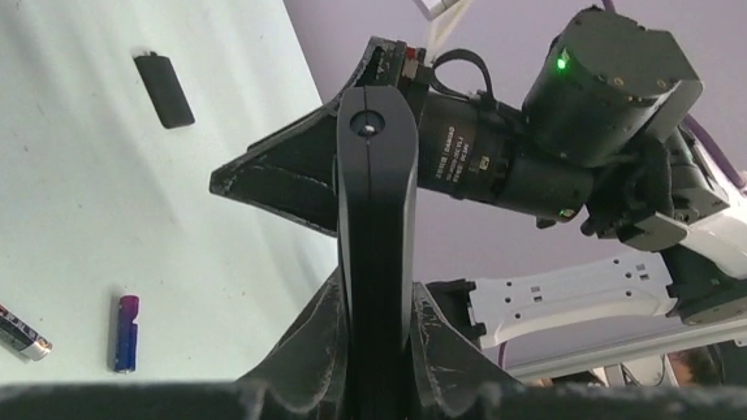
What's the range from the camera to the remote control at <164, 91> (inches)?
15.4 inches

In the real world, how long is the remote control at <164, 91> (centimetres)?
5.9 centimetres

